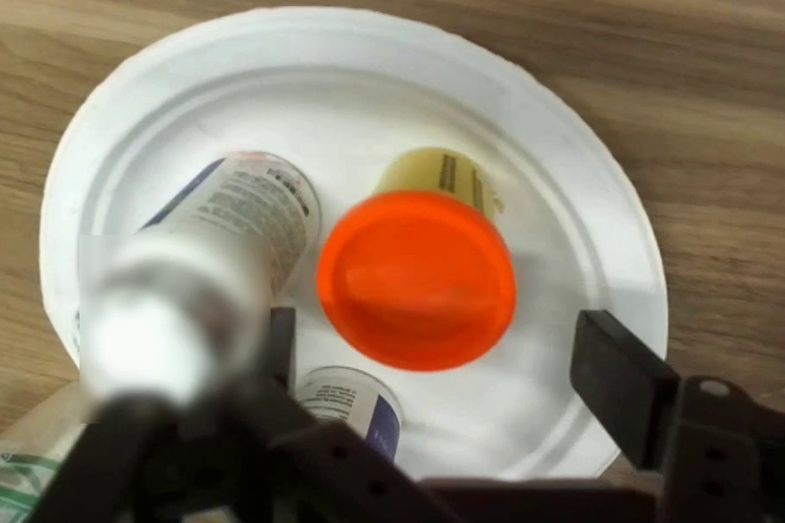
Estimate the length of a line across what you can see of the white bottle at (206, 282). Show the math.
Physical size ≈ 9.2 cm
Opposite edges: (82, 376), (317, 199)
Size in the image = √((317 − 82)² + (376 − 199)²) = 294 px
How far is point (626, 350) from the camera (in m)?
0.15
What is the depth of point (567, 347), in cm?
21.3
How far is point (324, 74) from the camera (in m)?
0.18
